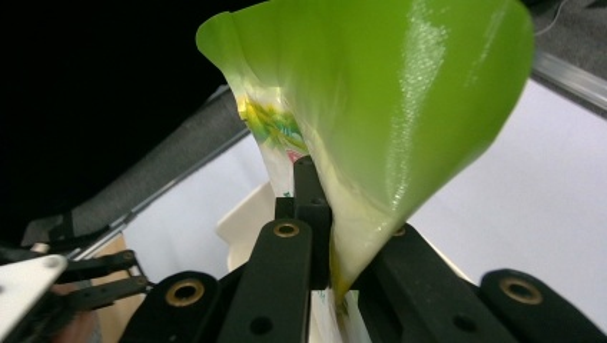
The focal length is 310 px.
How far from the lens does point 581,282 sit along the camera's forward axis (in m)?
0.252

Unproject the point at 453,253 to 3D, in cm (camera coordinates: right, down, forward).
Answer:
(14.5, 8.0, 29.9)

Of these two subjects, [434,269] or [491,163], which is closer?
[434,269]

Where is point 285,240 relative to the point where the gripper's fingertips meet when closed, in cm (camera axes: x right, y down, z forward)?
(-1.3, 0.9, -4.3)

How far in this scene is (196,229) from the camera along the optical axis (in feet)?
1.266

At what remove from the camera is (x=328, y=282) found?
0.278ft

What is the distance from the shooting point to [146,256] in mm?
391

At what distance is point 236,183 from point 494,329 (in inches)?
14.48

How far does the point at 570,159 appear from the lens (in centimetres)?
30.4

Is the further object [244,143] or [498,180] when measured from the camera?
[244,143]

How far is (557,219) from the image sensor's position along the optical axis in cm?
28.3

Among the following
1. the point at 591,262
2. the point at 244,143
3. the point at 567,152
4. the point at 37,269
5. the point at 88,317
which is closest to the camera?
the point at 37,269

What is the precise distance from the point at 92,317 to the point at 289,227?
234 millimetres

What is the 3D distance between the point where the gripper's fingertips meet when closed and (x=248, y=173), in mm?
297

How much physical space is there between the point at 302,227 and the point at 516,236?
11.62 inches

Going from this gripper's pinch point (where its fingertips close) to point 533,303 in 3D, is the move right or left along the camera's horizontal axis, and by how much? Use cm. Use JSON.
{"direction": "right", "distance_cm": 3.2}

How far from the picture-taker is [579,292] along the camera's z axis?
24.8 cm

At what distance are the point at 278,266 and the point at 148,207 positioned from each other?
0.418 meters

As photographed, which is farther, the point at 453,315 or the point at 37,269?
the point at 37,269

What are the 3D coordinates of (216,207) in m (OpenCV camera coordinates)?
(-0.108, 0.046, 0.390)

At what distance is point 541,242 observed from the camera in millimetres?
277

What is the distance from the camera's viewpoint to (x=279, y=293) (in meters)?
0.055

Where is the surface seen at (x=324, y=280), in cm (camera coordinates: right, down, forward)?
(0.6, 3.0, 8.4)

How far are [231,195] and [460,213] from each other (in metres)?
0.262

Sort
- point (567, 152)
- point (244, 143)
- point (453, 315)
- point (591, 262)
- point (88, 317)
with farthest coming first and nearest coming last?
point (244, 143), point (567, 152), point (591, 262), point (88, 317), point (453, 315)

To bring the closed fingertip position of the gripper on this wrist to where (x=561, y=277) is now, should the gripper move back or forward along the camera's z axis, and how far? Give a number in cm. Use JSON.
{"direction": "forward", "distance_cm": 14.5}

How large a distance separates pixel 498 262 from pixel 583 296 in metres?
0.059
